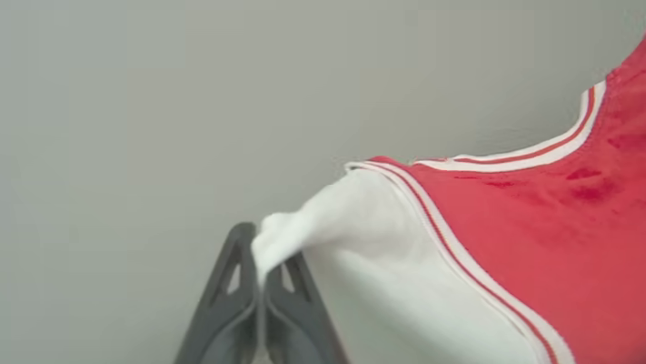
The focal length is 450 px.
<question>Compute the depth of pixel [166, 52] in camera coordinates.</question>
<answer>Looking through the camera, pixel [166, 52] is about 46.1 centimeters away.</answer>
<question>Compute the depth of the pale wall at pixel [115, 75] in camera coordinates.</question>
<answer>Looking through the camera, the pale wall at pixel [115, 75] is about 44.5 centimeters away.</answer>
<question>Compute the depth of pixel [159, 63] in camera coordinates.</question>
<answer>Looking through the camera, pixel [159, 63] is about 46.2 centimeters away.</answer>
